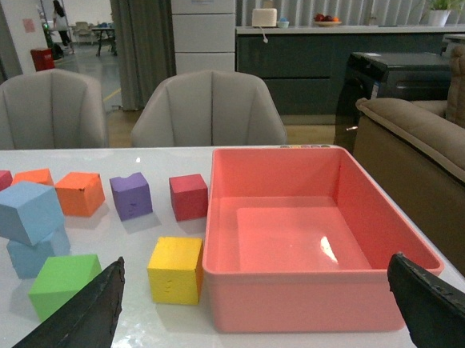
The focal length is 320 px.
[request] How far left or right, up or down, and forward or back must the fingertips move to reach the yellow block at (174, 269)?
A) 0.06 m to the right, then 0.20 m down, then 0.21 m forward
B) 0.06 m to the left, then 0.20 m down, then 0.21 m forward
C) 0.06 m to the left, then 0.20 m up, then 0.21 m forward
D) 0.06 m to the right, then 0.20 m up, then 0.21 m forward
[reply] B)
